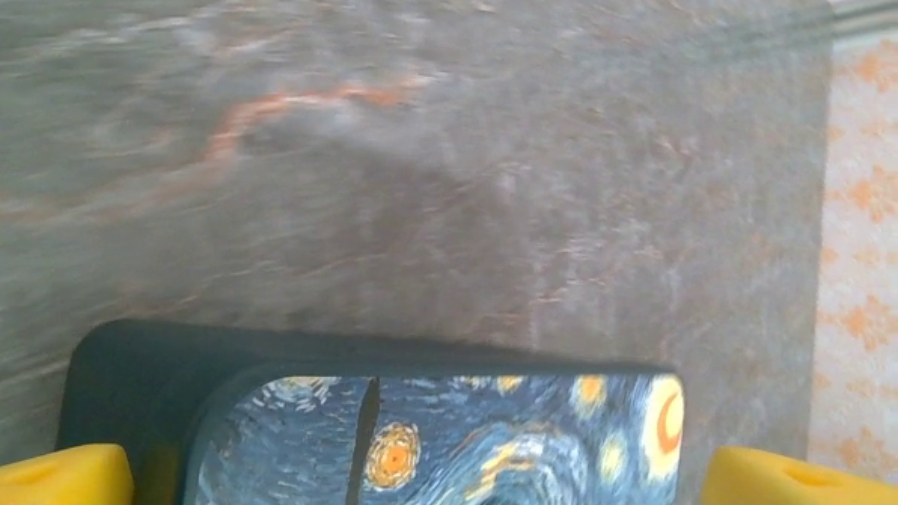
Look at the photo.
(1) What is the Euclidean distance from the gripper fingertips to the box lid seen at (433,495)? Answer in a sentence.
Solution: The box lid seen at (433,495) sits 25 millimeters from the gripper's fingertips.
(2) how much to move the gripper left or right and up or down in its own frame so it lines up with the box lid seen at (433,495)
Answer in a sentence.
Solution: The alignment correction needed for the box lid seen at (433,495) in gripper coordinates is 3 millimeters right and 21 millimeters down.
